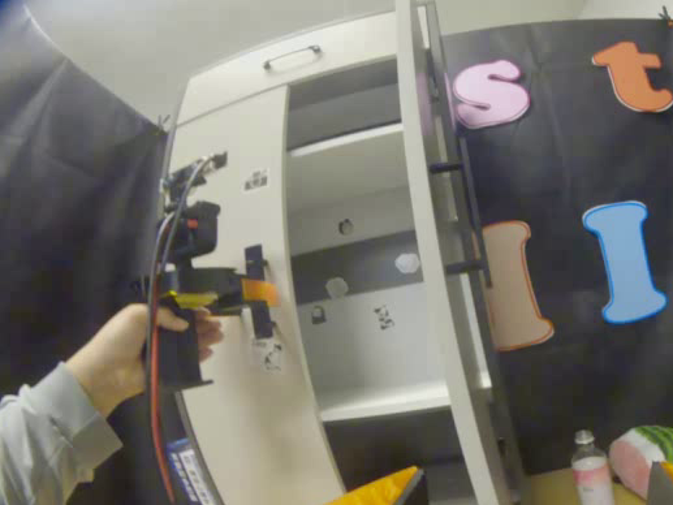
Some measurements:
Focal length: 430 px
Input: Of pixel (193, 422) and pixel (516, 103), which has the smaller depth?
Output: Pixel (193, 422) is the nearer one.
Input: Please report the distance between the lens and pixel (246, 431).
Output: Roughly 62.5 centimeters from the viewpoint.
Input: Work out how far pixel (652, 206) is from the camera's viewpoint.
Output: Roughly 73.9 centimeters.
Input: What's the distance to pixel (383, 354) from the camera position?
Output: Its depth is about 85.8 centimeters.
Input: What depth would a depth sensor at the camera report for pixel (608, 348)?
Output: Pixel (608, 348) sits about 76.6 centimeters away.
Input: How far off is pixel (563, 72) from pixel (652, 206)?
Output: Close to 46.8 centimeters.
